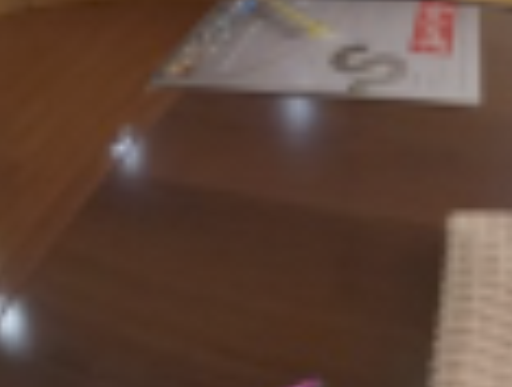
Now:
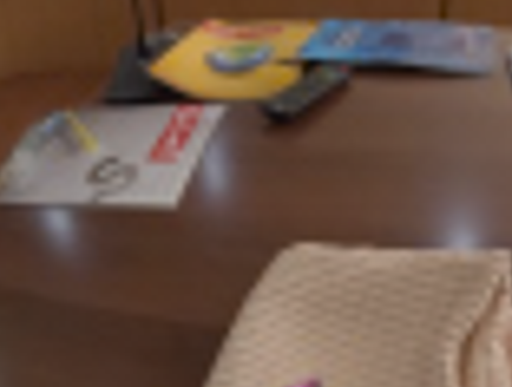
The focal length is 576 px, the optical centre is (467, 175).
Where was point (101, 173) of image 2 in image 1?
[350, 61]
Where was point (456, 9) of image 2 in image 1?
out of view
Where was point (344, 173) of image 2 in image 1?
out of view
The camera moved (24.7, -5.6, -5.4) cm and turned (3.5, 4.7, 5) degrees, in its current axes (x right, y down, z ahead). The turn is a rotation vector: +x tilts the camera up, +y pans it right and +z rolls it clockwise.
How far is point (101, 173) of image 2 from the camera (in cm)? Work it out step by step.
Match in image 1: (350, 61)
Lens distortion: too large to triangulate
Estimated depth ~ 52.7 cm
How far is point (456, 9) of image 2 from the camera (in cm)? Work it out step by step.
Match in image 1: out of view, so can't triangulate
Estimated depth ~ 208.1 cm
